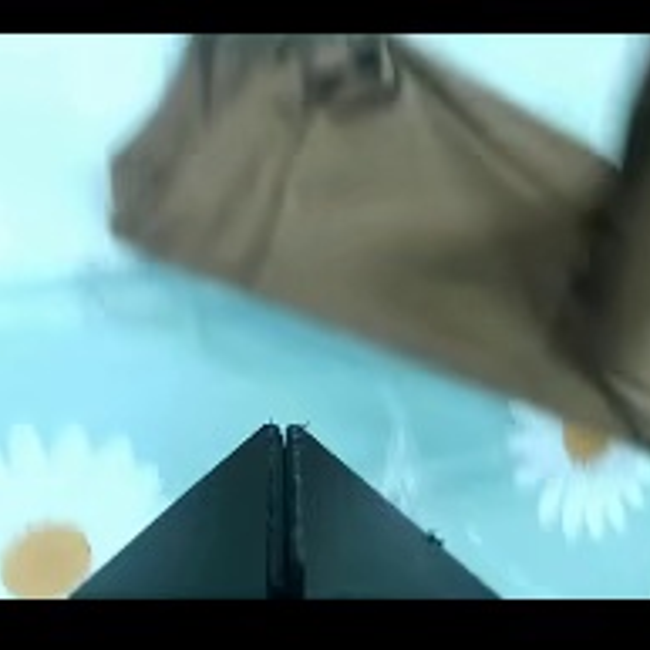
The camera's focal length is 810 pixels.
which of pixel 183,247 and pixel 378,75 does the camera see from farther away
Pixel 378,75
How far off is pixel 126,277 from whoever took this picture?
Approx. 371 millimetres
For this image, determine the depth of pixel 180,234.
Approx. 385 millimetres
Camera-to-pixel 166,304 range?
Approx. 379 millimetres
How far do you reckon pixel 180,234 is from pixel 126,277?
Approx. 34 millimetres
